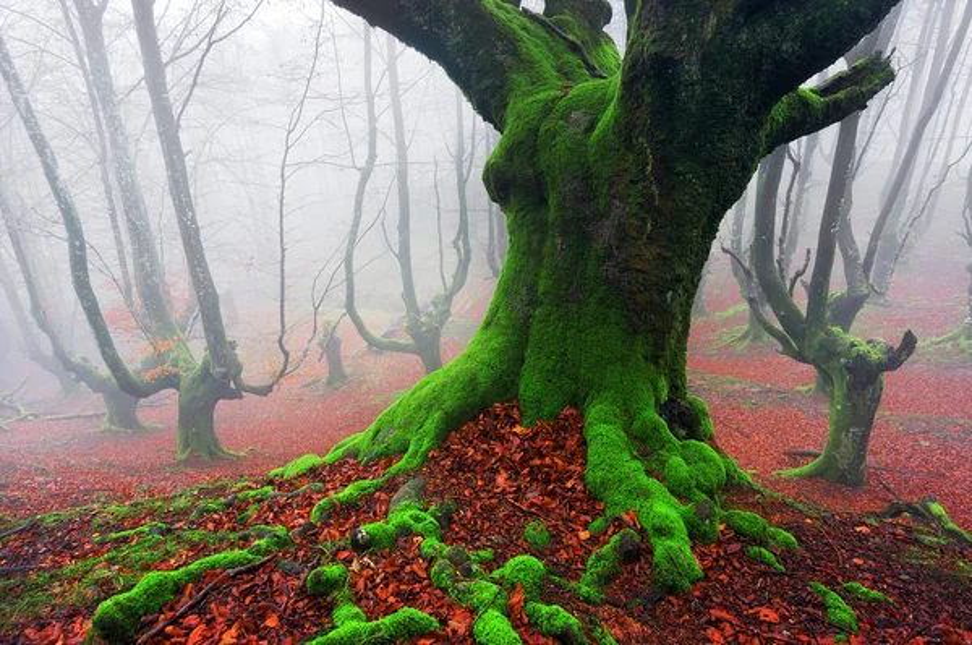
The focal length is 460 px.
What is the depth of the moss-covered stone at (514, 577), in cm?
266.4
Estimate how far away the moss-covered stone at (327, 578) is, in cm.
254.5
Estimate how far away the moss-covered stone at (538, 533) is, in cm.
307.8
